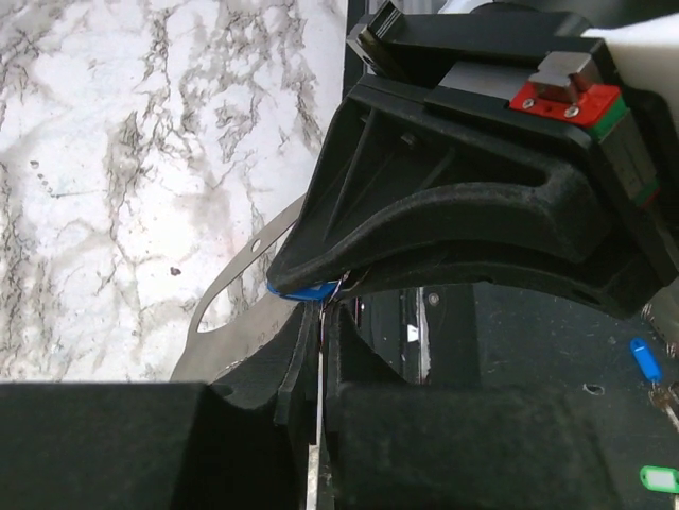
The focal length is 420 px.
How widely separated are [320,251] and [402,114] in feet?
0.175

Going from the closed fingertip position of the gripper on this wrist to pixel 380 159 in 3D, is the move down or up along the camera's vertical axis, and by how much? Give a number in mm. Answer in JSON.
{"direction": "up", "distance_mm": 52}

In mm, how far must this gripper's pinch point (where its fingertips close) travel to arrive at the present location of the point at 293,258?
24

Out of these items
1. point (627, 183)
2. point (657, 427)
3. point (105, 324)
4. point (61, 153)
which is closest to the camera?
point (627, 183)

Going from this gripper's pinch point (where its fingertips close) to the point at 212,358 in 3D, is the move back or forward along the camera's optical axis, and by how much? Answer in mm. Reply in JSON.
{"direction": "forward", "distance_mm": 196}

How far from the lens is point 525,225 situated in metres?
0.083

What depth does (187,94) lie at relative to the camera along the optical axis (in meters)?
0.428

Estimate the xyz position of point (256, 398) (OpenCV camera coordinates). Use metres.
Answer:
(-0.014, 0.022, 0.066)

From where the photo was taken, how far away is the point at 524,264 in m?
0.108

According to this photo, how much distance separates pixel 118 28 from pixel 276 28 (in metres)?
0.171

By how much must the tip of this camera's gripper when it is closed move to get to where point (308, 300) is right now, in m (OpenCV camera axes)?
(-0.006, -0.005, -0.001)

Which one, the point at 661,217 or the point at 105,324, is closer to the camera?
the point at 661,217

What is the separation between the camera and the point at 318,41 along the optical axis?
0.501m

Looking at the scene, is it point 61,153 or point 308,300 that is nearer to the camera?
point 308,300

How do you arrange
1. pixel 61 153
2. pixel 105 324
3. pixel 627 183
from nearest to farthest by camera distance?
pixel 627 183 < pixel 105 324 < pixel 61 153

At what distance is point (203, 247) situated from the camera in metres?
0.378

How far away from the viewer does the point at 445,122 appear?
0.102 metres

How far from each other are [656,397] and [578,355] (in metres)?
0.102

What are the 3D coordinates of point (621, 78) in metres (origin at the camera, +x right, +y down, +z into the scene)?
(0.049, -0.032, 0.072)

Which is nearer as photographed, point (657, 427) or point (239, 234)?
point (239, 234)

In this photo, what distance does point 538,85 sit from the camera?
7.5cm

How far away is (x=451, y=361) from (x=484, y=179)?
12.97 inches

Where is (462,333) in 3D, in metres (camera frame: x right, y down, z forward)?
(0.119, 0.073, 0.415)

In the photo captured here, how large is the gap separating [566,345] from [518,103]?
434 millimetres

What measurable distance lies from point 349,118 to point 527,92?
0.259 ft

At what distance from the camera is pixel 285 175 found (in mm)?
426

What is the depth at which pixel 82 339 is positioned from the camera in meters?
0.327
